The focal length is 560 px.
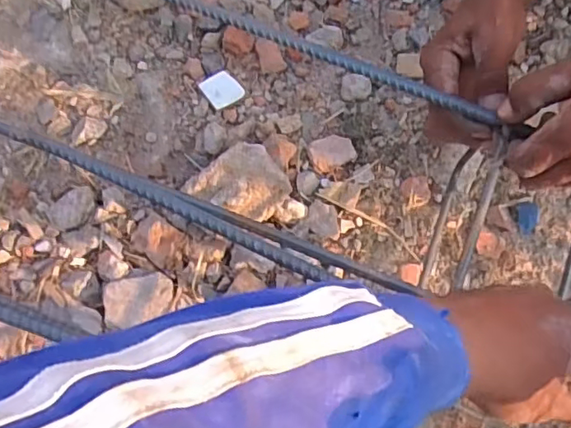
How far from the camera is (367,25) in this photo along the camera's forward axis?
59.8cm

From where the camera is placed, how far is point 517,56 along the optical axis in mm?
582

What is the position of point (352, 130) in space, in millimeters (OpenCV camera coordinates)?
(67, -84, 564)

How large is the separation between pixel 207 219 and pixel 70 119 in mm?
274

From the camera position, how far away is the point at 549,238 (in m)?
0.543

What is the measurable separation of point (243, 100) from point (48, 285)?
0.849 feet

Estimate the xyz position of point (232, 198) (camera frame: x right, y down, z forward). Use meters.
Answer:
(-0.047, -0.013, 0.498)

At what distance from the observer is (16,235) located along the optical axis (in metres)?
0.534

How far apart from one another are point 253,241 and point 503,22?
242 millimetres

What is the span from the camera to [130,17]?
0.596m

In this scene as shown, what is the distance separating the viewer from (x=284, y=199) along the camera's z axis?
0.528 m

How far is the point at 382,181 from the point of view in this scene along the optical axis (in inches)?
21.78

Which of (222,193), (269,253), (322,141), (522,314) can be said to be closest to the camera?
(522,314)

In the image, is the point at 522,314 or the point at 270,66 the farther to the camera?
the point at 270,66

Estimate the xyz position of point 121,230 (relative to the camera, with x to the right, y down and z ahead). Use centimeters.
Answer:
(-15.8, 1.6, 54.5)

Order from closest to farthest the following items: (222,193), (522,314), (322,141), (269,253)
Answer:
(522,314) → (269,253) → (222,193) → (322,141)

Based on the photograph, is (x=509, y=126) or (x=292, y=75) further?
(x=292, y=75)

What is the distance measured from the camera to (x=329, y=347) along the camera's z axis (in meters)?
0.193

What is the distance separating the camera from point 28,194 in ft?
1.792

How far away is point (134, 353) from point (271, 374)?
0.041 meters

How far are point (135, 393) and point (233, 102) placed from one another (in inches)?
17.92

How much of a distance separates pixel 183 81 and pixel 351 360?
437 millimetres

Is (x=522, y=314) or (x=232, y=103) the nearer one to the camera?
(x=522, y=314)
